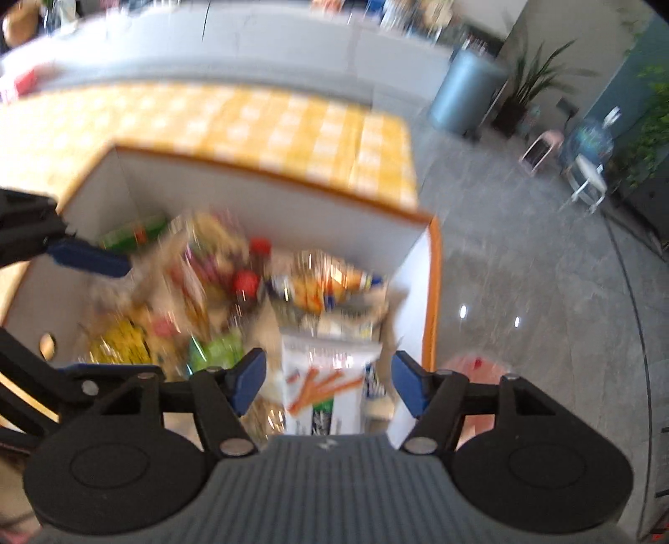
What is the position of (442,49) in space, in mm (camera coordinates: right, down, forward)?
(521, -1068, 1083)

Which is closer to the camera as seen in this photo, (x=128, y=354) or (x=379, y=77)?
(x=128, y=354)

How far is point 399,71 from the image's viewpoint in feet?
3.94

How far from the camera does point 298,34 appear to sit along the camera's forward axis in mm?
1079

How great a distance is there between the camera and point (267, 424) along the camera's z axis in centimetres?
22.7

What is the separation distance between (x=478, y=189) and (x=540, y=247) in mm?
346

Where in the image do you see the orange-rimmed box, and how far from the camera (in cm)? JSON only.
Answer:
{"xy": [432, 293], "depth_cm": 20.3}

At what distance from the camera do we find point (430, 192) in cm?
103.0

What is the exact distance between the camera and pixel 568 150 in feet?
4.46

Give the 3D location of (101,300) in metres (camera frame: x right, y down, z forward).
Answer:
(-0.205, 0.017, 0.228)

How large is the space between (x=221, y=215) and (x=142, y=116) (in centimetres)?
31.1

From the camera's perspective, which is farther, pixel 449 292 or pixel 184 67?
pixel 184 67

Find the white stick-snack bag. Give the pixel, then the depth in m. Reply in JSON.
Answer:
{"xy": [324, 384], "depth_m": 0.197}

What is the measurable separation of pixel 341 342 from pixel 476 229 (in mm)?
970

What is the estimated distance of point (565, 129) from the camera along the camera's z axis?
1.42 m

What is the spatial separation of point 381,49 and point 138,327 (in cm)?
145.0

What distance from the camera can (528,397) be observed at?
0.235ft

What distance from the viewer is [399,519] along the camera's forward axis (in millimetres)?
37

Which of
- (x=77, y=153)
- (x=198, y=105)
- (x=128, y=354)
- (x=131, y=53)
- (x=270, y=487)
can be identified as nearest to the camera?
(x=270, y=487)
